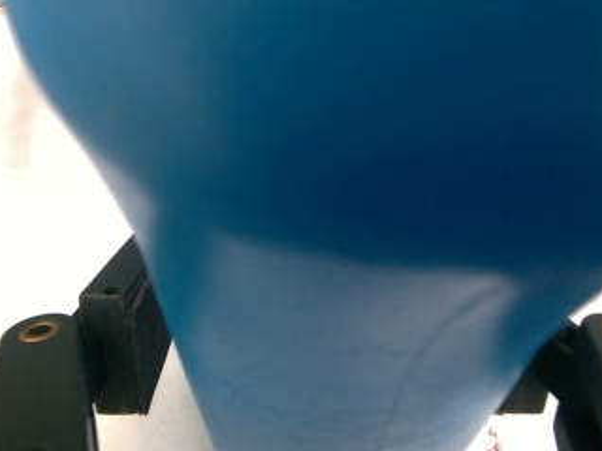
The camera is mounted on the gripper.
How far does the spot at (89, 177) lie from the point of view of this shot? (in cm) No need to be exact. about 24 centimetres
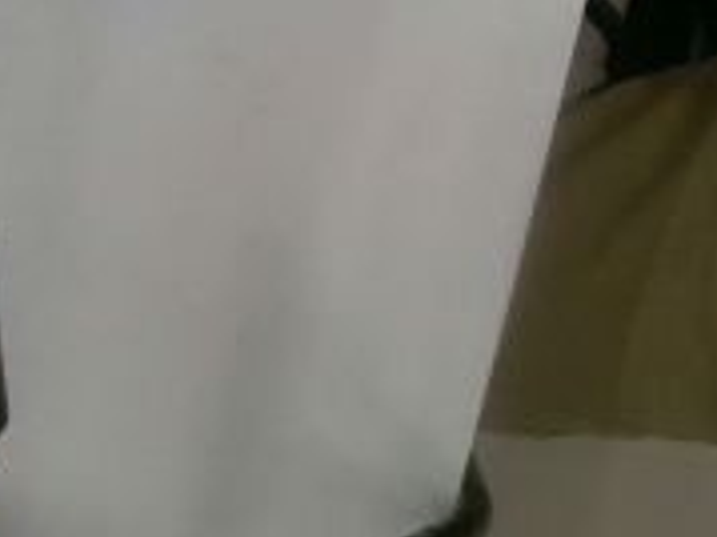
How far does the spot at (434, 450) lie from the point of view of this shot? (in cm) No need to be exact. about 25 centimetres
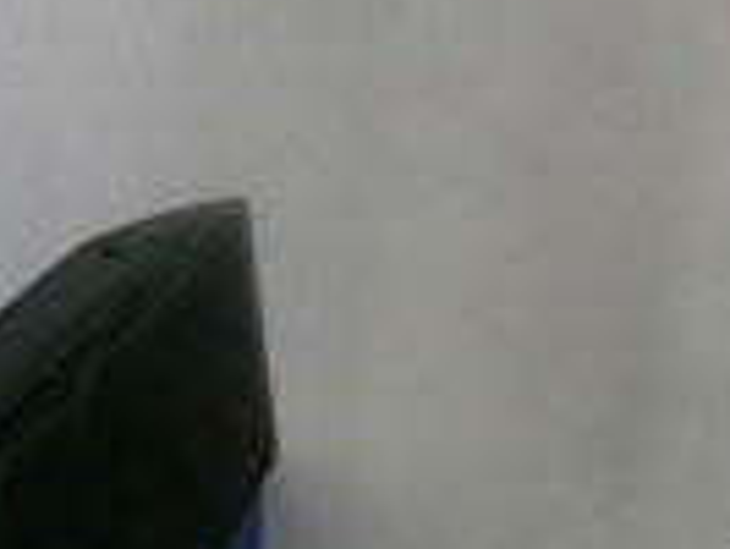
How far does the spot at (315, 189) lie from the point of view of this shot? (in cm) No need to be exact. about 26 centimetres
